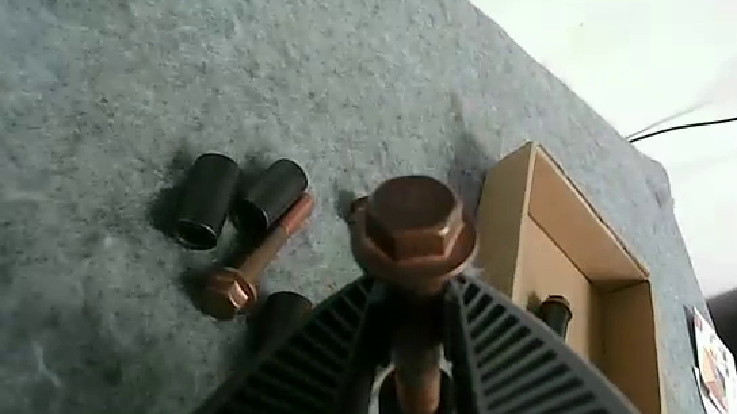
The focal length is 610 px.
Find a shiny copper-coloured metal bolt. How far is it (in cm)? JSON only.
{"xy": [230, 291], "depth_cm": 20.6}
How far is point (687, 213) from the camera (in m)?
0.866
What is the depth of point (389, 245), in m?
0.109
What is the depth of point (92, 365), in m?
0.176
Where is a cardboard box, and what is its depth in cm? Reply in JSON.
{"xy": [546, 244], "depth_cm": 43.2}
